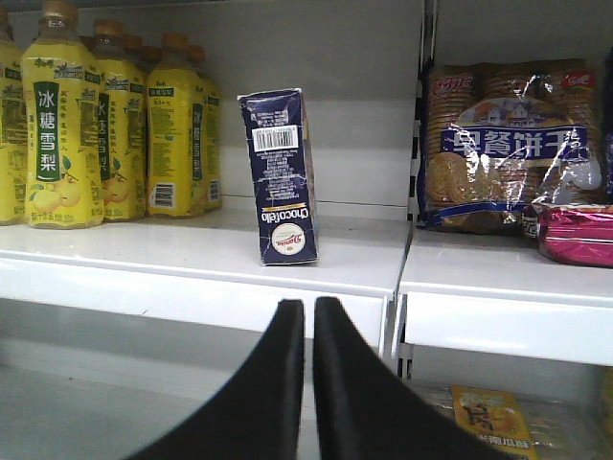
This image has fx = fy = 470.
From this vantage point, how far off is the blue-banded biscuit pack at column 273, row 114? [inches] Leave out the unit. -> 12.6
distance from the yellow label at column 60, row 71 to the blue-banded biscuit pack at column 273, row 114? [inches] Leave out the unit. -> 9.5
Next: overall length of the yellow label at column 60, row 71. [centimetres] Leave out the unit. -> 17.0
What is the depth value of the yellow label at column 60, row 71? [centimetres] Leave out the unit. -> 43.6
